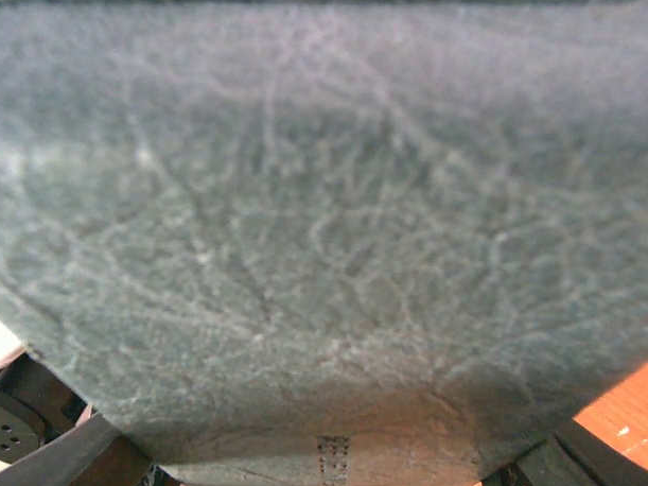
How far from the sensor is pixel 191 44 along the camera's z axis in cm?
2.9

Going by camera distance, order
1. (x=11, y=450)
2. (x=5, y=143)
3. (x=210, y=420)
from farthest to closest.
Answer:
(x=11, y=450) → (x=210, y=420) → (x=5, y=143)

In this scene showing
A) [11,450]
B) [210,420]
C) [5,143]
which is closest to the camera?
[5,143]

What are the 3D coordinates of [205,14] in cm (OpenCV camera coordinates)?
(-0.9, -1.7, 3.0)

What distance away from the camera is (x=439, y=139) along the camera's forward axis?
2.9 cm

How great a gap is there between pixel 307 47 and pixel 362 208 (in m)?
0.012

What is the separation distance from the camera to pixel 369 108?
2.8 cm

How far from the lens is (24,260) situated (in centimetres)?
3.2

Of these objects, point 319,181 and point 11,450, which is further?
point 11,450

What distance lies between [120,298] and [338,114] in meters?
0.024

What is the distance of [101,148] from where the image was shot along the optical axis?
27mm

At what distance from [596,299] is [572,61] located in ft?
0.065

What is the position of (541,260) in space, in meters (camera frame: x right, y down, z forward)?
(0.017, 0.001, 0.033)

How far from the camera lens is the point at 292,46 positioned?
1.14 inches

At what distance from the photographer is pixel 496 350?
0.131ft

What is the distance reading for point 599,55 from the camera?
0.098ft

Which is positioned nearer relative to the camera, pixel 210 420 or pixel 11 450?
pixel 210 420

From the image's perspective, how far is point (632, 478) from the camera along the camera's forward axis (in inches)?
2.01

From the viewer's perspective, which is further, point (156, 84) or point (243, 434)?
point (243, 434)

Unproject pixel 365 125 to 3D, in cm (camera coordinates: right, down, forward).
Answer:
(0.3, -0.8, 2.8)

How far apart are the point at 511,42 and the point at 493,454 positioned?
0.174ft
